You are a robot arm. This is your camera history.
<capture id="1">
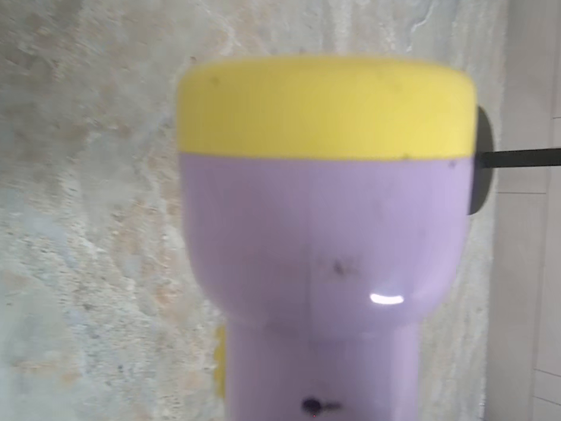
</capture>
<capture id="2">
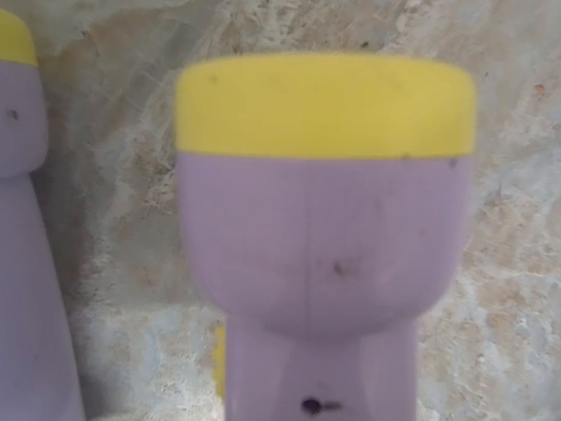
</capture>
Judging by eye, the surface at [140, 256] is 0.126 metres from the camera.
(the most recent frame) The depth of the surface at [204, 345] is 0.130 metres.
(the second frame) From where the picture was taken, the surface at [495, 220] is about 0.125 metres away.
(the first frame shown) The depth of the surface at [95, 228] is 0.184 metres.
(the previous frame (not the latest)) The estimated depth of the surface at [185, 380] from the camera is 0.215 metres.
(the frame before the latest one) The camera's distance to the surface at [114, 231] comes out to 0.189 metres.
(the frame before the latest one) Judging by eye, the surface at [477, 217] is 0.457 metres from the camera.
